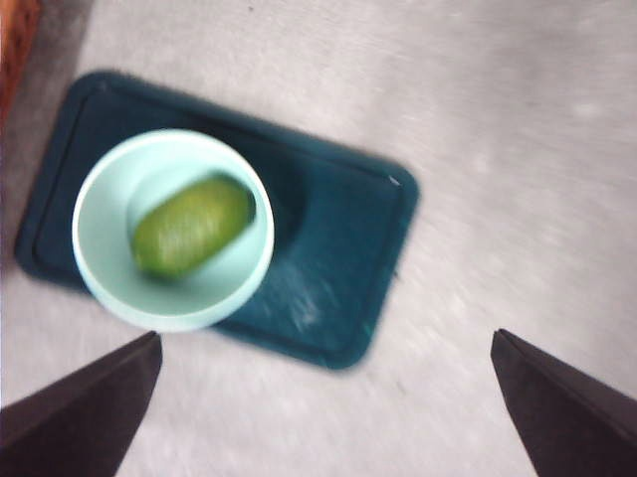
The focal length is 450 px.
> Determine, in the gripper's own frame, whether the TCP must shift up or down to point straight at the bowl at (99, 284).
Down
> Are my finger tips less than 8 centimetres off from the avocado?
No
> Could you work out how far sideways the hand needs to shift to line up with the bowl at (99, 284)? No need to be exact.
Left by 14 centimetres
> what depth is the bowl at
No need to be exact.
About 27 centimetres
